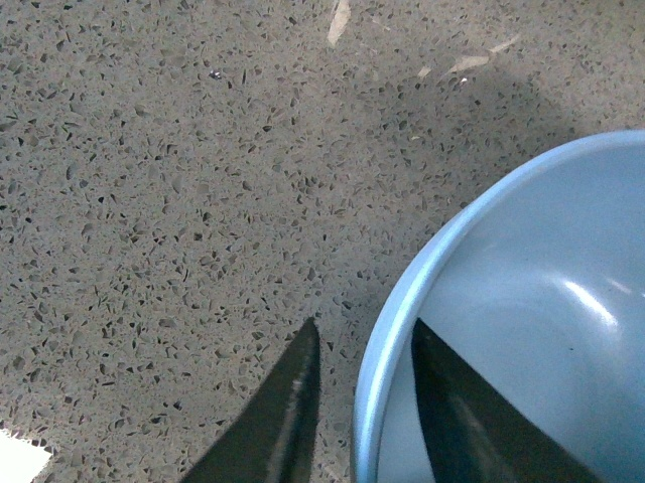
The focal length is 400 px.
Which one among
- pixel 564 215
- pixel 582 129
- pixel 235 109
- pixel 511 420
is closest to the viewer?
pixel 511 420

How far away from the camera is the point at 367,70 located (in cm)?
13.5

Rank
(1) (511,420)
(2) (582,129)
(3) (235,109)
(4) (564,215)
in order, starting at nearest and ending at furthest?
(1) (511,420), (4) (564,215), (3) (235,109), (2) (582,129)

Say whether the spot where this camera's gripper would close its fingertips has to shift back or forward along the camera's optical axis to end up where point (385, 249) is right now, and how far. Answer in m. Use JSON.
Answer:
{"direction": "forward", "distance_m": 0.027}

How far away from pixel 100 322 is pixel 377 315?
79 millimetres

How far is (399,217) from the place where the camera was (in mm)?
131

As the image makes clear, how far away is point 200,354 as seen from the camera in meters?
0.113

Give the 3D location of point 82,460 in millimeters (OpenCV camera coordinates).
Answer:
(-63, 56, 104)

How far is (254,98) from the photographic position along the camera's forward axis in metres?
0.126

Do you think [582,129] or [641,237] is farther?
[582,129]

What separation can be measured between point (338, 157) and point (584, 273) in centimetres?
8.3

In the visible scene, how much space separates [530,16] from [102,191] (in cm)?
16.5

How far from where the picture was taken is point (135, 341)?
4.33 inches

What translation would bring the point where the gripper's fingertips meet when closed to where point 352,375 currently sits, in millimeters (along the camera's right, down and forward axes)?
(0, 17, 20)

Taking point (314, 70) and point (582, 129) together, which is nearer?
point (314, 70)

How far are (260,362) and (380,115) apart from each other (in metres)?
0.088

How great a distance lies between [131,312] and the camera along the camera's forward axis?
11.1 cm

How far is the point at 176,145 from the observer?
0.119m

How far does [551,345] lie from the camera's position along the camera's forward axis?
126 mm

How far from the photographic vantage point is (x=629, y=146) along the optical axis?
8.3cm

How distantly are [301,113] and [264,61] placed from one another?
2.0 cm

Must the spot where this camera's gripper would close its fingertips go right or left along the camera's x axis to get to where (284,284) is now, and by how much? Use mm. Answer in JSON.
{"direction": "left", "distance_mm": 20}

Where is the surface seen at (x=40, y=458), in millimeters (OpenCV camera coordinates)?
(-72, 54, 102)

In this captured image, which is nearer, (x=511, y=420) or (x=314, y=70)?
(x=511, y=420)

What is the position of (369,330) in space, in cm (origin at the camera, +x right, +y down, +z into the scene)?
(1.5, 2.6, 12.4)

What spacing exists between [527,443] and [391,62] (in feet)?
0.397

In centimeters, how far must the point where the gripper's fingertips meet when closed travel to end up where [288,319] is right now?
2.6
